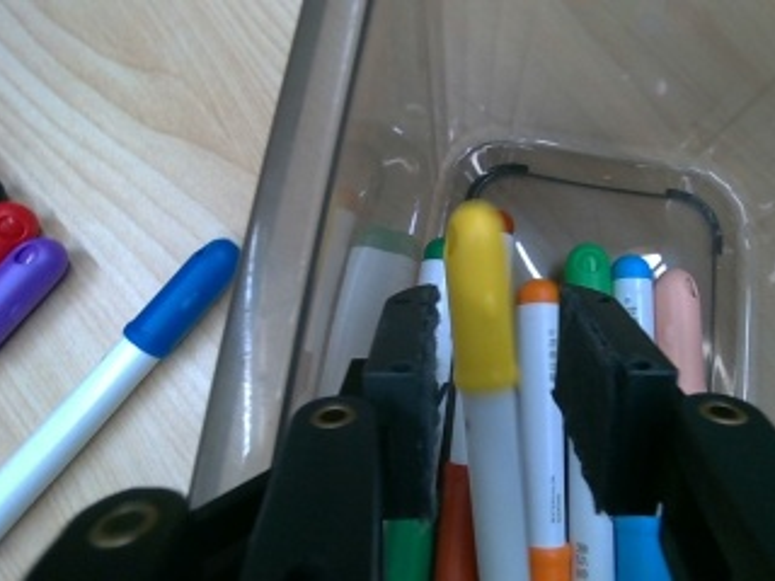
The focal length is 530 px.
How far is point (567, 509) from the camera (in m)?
0.172
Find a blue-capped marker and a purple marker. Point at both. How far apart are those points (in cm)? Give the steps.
Blue-capped marker: at (168, 318), depth ≈ 18.1 cm
Purple marker: at (8, 296), depth ≈ 17.8 cm
Gap across the image ≈ 5.4 cm
Depth gap = 18.1 - 17.8 = 0.3 cm
Distance = √(gap across the image² + depth gap²) = √(5.4² + 0.3²) = 5.4 cm
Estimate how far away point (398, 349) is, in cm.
7.9
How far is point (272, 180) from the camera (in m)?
0.073
